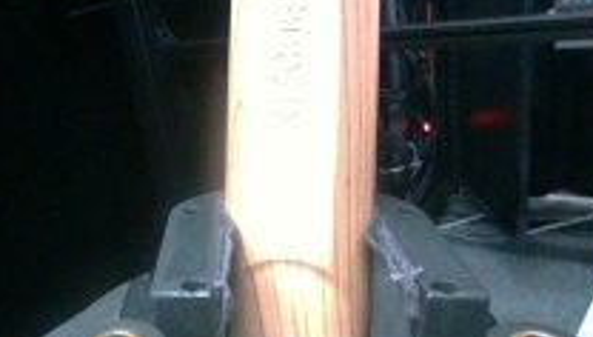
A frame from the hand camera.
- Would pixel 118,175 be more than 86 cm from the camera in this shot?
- Yes.
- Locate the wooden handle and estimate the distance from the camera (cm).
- 303,92, 9.5 cm
